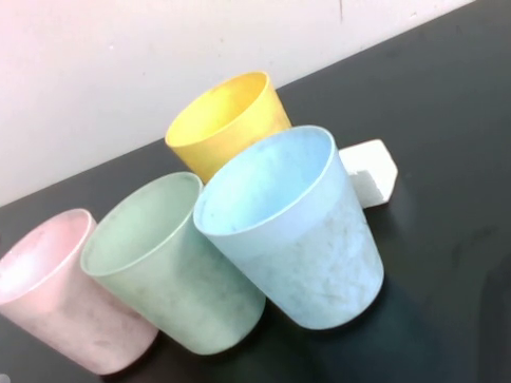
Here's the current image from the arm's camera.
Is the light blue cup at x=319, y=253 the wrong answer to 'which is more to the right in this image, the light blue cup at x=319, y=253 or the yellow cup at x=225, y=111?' No.
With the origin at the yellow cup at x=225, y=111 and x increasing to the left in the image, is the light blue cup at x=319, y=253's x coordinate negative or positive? Negative.
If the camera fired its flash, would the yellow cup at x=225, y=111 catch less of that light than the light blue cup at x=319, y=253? Yes.
